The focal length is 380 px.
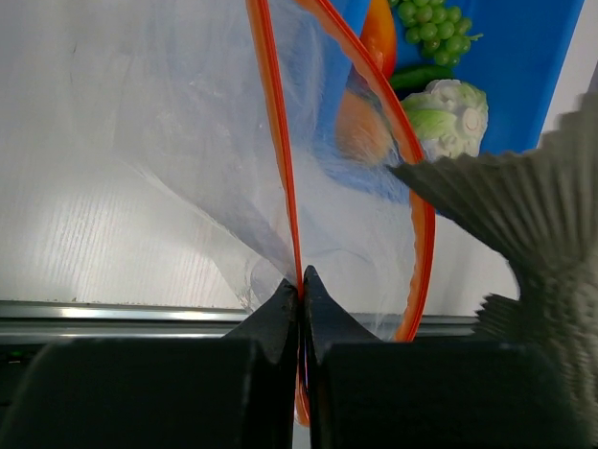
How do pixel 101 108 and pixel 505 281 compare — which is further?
pixel 505 281

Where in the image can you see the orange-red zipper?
(283, 168)

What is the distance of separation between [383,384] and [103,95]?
0.324 m

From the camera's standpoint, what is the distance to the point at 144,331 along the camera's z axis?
13.81 inches

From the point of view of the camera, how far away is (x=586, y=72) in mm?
711

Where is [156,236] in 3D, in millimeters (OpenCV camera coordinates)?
(-128, 10, 336)

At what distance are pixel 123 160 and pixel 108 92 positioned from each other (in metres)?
0.053

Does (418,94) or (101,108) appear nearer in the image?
(101,108)

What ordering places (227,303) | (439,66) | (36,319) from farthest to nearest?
(439,66) → (227,303) → (36,319)

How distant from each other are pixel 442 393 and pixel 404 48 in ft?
1.566

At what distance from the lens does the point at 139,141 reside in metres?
0.313

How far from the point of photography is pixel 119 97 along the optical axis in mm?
296

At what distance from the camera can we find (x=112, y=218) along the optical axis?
31.3 centimetres

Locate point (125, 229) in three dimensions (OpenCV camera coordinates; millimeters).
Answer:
(-149, 4, 320)

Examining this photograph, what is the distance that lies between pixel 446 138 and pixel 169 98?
286mm

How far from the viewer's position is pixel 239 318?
1.323 feet

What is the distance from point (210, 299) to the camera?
14.96 inches

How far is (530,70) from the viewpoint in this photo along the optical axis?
1.403 feet
